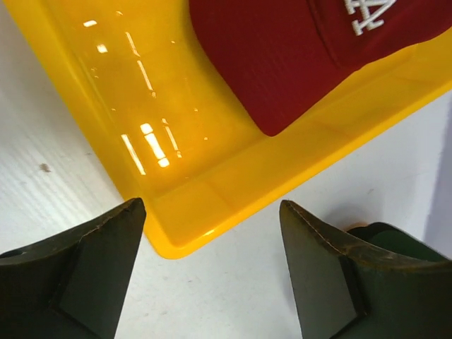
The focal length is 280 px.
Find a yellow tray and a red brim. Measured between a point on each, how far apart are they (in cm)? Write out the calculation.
Yellow tray: pixel (171, 135), depth ~ 22.1 cm
Red brim: pixel (264, 45), depth ~ 19.5 cm
Difference in the image plane ~ 9.3 cm
Depth difference = 22.1 - 19.5 = 2.6 cm
Total distance = sqrt(difference in the image plane**2 + depth difference**2) = sqrt(9.3**2 + 2.6**2) = 9.7 cm
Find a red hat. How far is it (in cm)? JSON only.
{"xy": [281, 53], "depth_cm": 20.1}
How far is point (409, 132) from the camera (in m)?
0.408
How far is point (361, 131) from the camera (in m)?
0.244
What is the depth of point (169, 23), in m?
0.187
